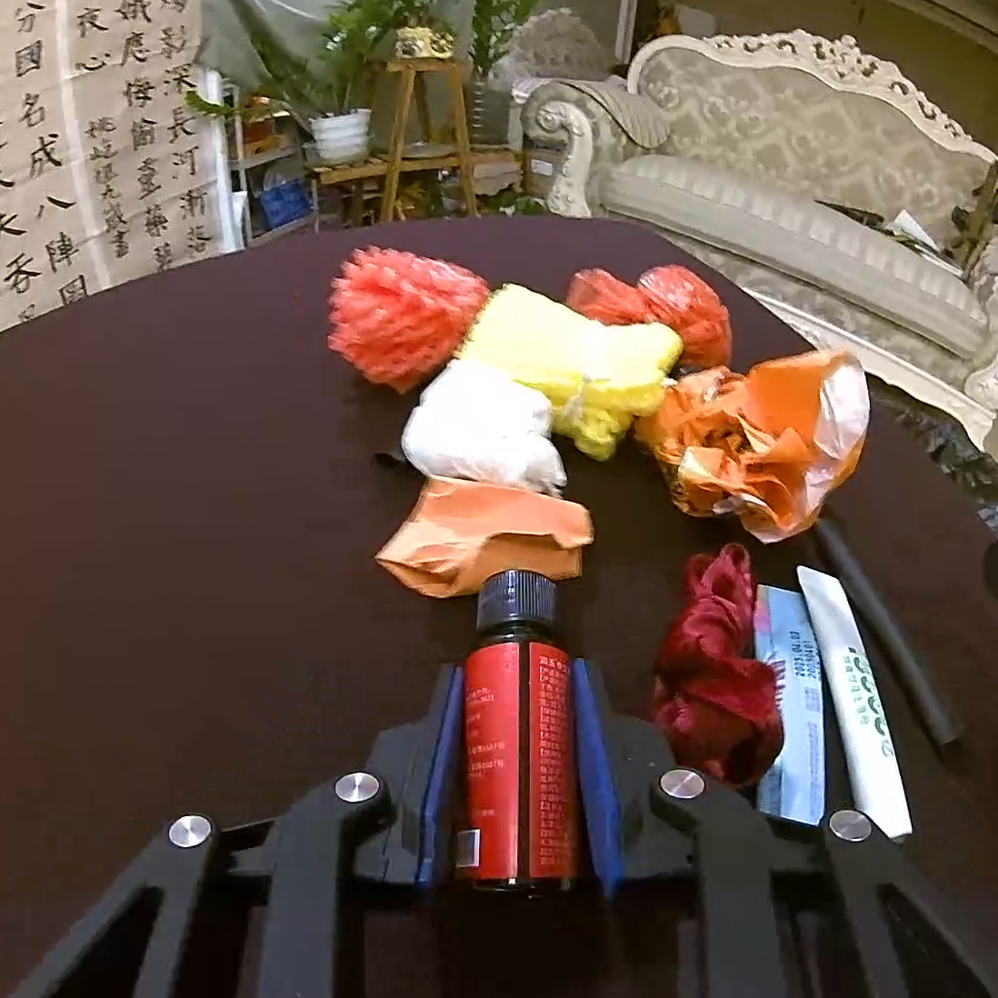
Input: Suppose the black tube stays put and the yellow wad at (574, 355) is blown toward it. Would the yellow wad at (574, 355) drift to the right in the photo?
A: yes
B: no
Output: A: yes
Input: If this photo were flipped left to right, which half would the black tube appear in, left or right?
A: left
B: right
Output: A: left
Input: If you covered the right half of this photo with your hand, would most of the orange plastic bag at (770, 446) still be visible?
A: no
B: yes
Output: A: no
